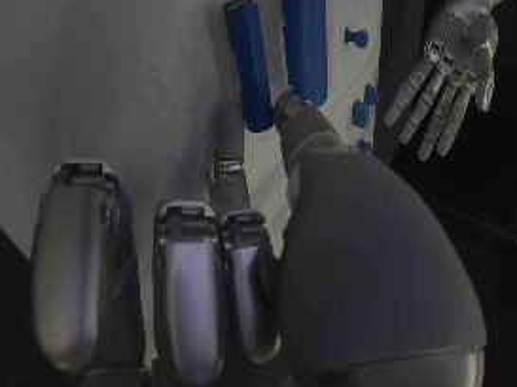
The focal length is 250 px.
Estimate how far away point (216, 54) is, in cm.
14.3
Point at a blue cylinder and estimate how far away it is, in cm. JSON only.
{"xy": [305, 2], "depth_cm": 15.0}
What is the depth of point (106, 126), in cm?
10.3
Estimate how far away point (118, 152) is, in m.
0.111
